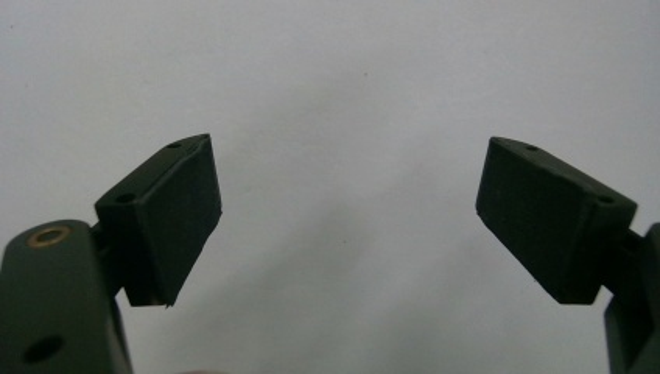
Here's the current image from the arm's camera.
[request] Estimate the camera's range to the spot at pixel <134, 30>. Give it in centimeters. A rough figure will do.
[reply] about 19 centimeters
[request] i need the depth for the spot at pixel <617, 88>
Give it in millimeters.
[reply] about 162 millimeters
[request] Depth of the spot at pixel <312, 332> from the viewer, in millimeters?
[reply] about 129 millimeters
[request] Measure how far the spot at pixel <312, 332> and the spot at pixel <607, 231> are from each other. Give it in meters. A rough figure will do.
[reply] about 0.10 meters
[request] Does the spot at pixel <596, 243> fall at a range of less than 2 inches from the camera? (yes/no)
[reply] no
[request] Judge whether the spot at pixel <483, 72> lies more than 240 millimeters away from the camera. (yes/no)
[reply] no
